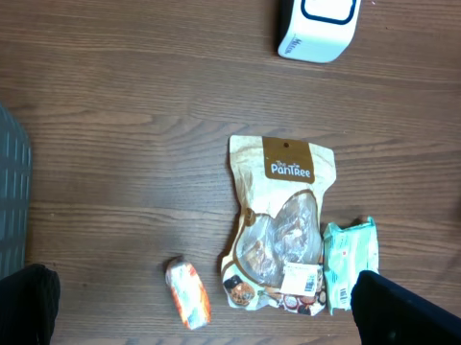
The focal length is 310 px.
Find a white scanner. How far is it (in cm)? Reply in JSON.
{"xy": [318, 20], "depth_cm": 39.4}
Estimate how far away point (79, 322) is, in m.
0.377
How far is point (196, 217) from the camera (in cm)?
41.1
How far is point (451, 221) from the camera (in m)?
0.468
